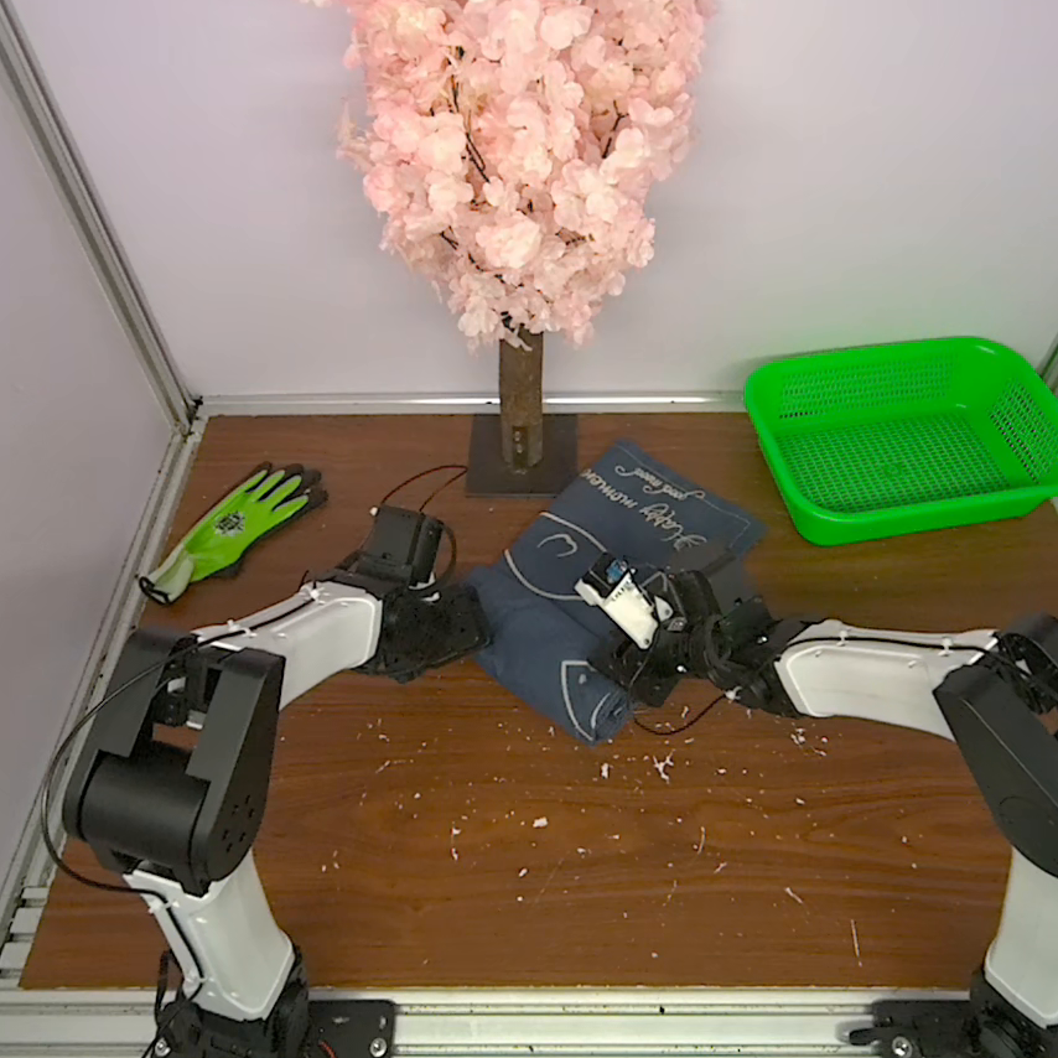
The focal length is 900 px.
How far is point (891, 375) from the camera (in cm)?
118.3
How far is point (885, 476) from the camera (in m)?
1.139
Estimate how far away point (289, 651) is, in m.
0.571
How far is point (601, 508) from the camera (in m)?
1.117
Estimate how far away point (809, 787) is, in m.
0.896
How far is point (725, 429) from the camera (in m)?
1.218
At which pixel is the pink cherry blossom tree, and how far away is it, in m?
(509, 83), 0.680 m
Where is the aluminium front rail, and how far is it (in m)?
(509, 1051), 0.761 m
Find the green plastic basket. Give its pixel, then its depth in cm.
(922, 436), 118.6 cm
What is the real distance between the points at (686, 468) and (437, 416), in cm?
34.3
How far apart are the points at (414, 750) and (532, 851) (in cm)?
15.9
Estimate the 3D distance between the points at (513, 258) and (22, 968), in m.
0.766
